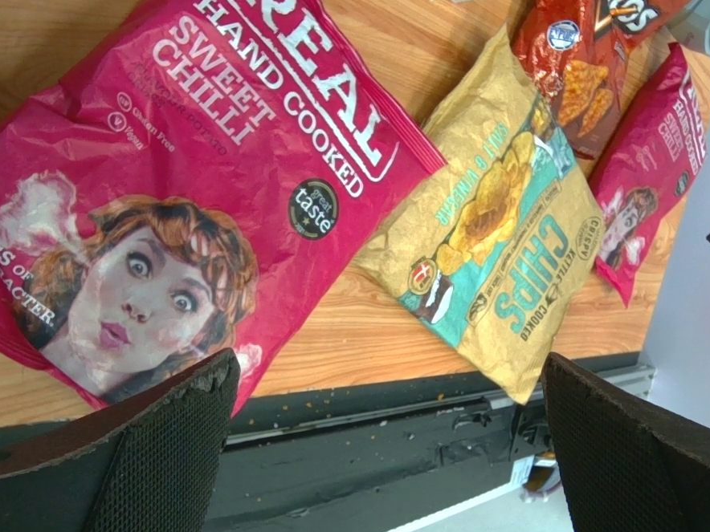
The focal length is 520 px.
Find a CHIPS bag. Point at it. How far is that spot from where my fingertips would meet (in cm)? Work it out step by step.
Where the fingertips would meet: at (388, 361), depth: about 14.9 cm
CHIPS bag: at (157, 215), depth: about 24.4 cm
Ahead = object depth - fingertip depth = 24.4 - 14.9 = 9.5 cm
Right of the fingertips: about -10.9 cm
Down from the fingertips: about -5.6 cm
Distance = sqrt(ahead^2 + right^2 + down^2) = sqrt(9.5^2 + (-10.9)^2 + (-5.6)^2) = 15.5 cm
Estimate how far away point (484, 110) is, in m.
0.38
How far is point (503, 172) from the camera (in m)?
0.41
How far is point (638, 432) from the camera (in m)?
0.09
